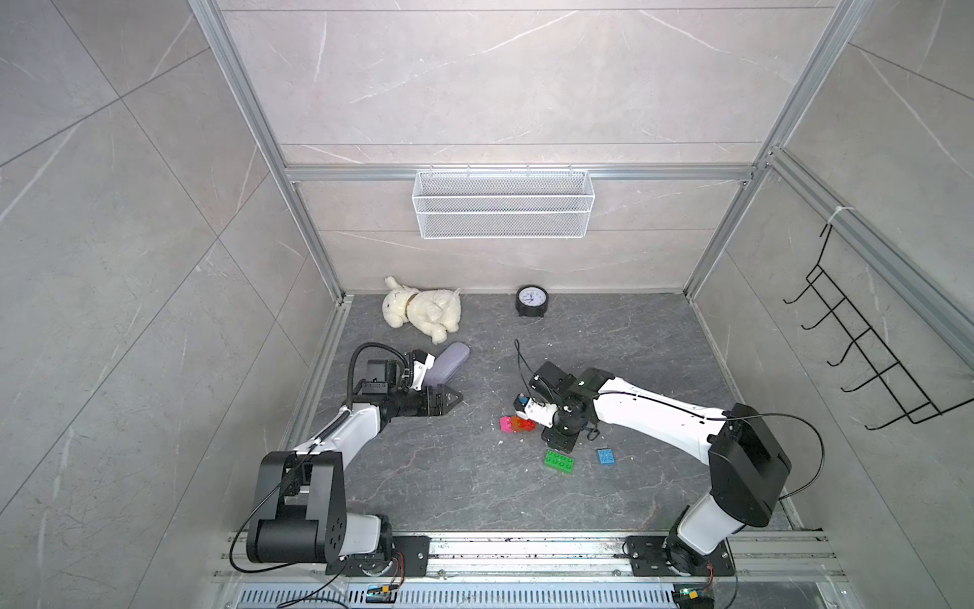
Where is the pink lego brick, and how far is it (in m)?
(505, 424), 0.904 m
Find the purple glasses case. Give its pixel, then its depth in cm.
(447, 362), 101.9 cm
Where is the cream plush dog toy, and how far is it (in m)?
(435, 312), 1.032 m
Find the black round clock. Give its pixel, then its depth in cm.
(532, 300), 117.4 cm
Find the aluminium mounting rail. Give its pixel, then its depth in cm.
(470, 571), 74.4 cm
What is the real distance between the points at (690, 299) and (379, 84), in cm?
111.8
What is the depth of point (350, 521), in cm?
55.2
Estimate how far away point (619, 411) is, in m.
0.566
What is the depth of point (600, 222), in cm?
105.6
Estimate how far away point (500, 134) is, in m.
0.874
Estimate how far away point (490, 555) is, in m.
0.764
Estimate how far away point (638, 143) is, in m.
0.892
